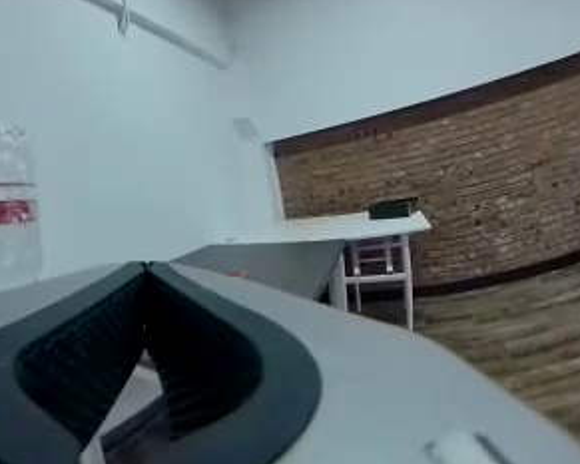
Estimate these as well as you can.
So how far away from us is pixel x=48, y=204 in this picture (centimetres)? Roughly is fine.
80 cm

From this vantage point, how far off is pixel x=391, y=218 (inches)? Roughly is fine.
70 in

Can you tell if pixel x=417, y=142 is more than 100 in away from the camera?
no

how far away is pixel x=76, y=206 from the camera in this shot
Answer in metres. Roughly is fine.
0.91 m

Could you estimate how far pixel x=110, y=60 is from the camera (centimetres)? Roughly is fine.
101 cm

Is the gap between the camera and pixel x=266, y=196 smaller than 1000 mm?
no

